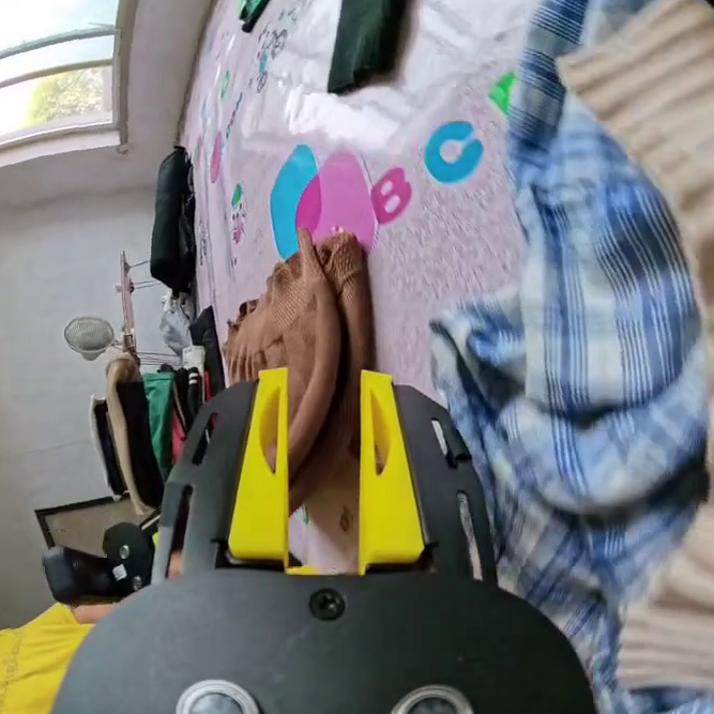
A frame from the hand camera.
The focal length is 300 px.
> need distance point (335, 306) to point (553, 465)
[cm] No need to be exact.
about 19 centimetres
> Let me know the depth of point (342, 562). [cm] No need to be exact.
about 32 centimetres
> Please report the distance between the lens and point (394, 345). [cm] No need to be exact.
about 22 centimetres
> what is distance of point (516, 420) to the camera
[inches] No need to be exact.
about 5 inches
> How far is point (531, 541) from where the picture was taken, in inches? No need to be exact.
about 5 inches
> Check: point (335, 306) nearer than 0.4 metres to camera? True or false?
true
